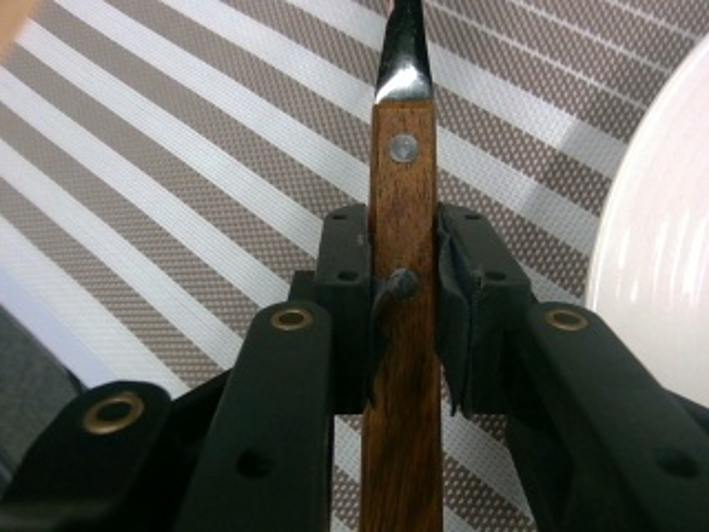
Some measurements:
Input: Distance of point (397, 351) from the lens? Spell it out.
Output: ninety-nine millimetres
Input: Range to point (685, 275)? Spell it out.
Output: one hundred five millimetres
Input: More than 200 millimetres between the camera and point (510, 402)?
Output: nope
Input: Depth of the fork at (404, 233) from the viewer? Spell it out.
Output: one hundred five millimetres
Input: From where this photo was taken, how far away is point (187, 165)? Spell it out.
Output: one hundred seventy-three millimetres
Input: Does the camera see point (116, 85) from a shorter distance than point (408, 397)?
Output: nope
